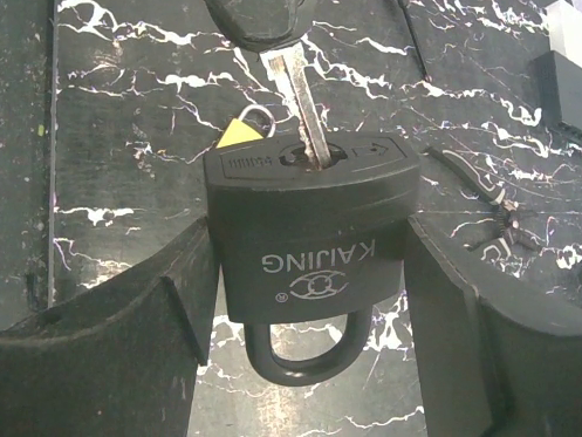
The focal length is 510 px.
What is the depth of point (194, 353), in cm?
11.2
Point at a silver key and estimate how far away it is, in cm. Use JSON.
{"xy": [285, 61], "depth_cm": 12.3}
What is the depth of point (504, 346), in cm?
6.8
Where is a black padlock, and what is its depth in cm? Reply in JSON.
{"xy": [308, 225], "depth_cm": 12.5}
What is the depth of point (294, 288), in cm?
13.4
